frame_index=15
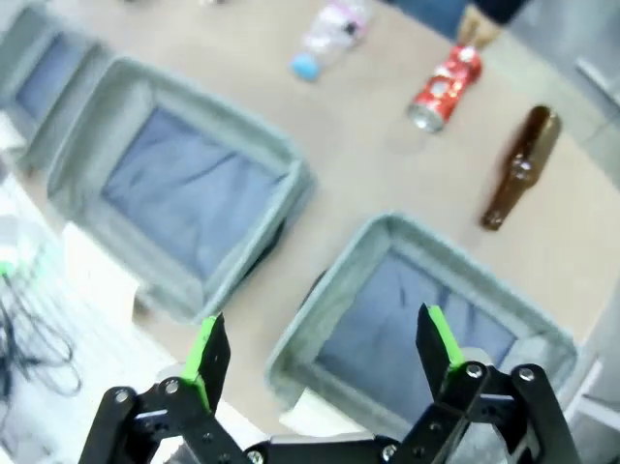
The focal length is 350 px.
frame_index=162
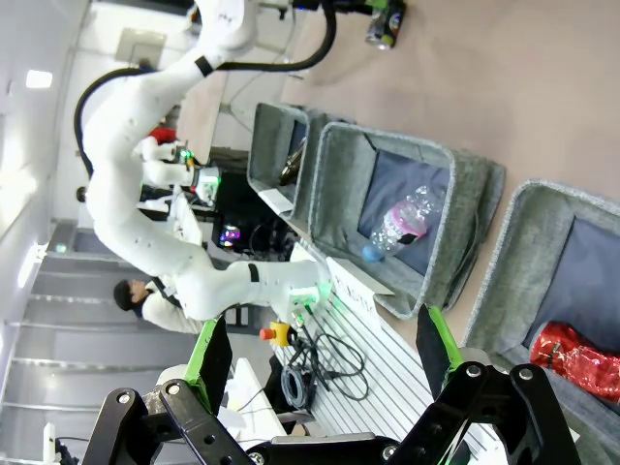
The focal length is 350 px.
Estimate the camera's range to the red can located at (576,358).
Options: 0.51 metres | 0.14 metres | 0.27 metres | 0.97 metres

0.27 metres

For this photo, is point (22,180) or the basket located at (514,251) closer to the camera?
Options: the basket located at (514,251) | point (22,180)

the basket located at (514,251)

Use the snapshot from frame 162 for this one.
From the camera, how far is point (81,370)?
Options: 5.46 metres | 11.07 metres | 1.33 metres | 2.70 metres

2.70 metres

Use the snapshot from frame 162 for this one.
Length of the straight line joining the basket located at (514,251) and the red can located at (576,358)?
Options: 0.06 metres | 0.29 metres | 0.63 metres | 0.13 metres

0.13 metres

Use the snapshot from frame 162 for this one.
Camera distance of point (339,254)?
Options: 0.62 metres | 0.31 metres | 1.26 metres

0.62 metres

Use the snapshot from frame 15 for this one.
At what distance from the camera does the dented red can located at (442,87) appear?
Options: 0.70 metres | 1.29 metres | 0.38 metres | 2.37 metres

0.38 metres

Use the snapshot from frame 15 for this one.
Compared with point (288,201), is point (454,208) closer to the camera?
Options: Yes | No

No

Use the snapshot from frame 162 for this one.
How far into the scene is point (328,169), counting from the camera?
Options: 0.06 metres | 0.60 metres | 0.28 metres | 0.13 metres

0.60 metres

